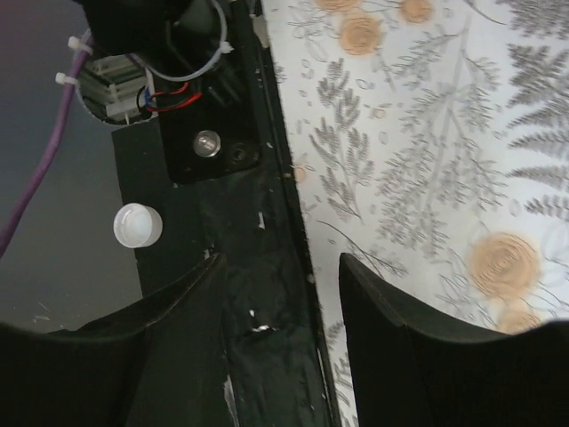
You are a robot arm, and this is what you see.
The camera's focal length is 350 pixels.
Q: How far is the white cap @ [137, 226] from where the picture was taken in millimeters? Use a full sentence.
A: The distance between the camera and the white cap @ [137, 226] comes out to 244 millimetres.
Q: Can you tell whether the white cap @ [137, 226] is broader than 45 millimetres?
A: no
